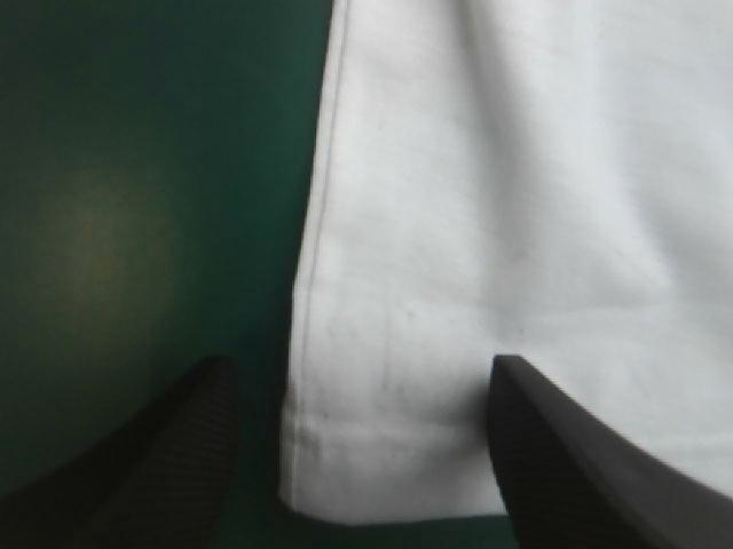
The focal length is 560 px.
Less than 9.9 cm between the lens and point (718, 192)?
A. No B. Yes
A
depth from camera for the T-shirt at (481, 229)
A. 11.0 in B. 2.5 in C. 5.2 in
C
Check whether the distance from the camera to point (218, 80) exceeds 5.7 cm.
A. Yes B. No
A
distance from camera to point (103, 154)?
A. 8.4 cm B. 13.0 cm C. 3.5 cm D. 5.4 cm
B
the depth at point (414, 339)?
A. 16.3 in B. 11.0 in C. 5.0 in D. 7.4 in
C
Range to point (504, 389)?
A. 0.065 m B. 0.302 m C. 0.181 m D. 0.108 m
D
